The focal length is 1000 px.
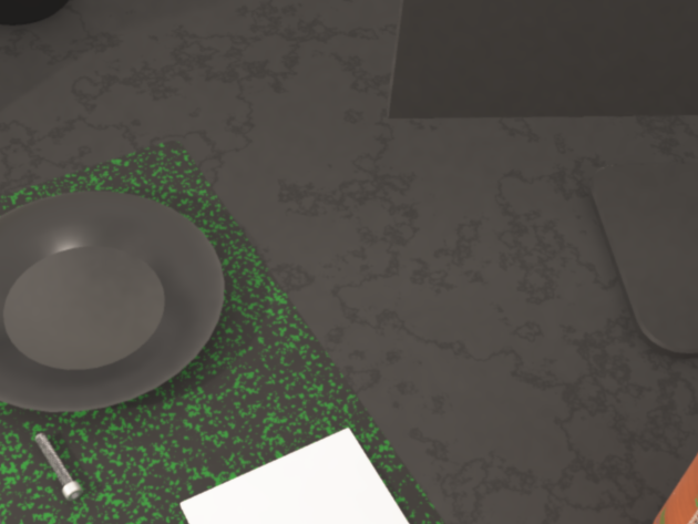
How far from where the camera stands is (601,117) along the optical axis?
30.69 inches

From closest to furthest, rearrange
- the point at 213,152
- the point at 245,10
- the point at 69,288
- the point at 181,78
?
the point at 69,288
the point at 213,152
the point at 181,78
the point at 245,10

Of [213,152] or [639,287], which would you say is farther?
[213,152]

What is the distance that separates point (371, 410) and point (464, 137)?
25.6 cm

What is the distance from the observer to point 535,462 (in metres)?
0.57

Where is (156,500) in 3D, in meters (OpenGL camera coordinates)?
(-0.105, -0.130, -0.543)

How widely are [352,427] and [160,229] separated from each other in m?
0.19

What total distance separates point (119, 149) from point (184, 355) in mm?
204

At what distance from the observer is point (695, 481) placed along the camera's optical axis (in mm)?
484

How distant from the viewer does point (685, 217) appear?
699 mm

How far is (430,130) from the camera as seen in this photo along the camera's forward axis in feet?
2.48

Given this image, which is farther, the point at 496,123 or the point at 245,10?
the point at 245,10

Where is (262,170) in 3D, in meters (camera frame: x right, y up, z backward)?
(-0.063, 0.066, -0.716)

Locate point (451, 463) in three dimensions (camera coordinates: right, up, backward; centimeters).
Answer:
(5.9, -11.5, -57.0)

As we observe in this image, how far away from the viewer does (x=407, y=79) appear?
0.54 m

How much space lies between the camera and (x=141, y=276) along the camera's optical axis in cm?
63.9

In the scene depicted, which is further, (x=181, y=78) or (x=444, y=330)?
(x=181, y=78)

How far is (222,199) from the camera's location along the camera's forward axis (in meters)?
0.69

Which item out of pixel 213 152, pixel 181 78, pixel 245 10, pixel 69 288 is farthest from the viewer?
pixel 245 10

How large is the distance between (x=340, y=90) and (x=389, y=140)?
2.61 inches

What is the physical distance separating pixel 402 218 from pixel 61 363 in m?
0.25

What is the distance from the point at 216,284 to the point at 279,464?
0.13 meters

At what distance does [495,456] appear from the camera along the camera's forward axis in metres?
0.57
